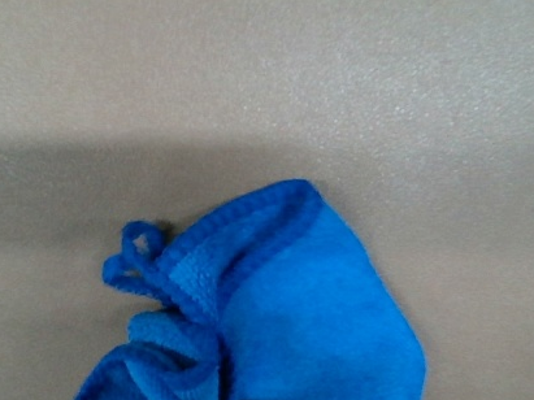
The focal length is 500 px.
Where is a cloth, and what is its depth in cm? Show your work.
Position in the image: (278, 318)
Endpoints: (81, 389), (419, 345)
Span in pixels = sqrt((419 - 81)^2 + (389 - 345)^2) = 341 px
Actual span ≈ 9.9 cm
Distance = focal length * actual span / span in pixels = 500 * 9.9 / 341 = 14.5 cm
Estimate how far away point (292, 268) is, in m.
0.14
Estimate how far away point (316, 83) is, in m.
0.14
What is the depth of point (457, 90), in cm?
13.9
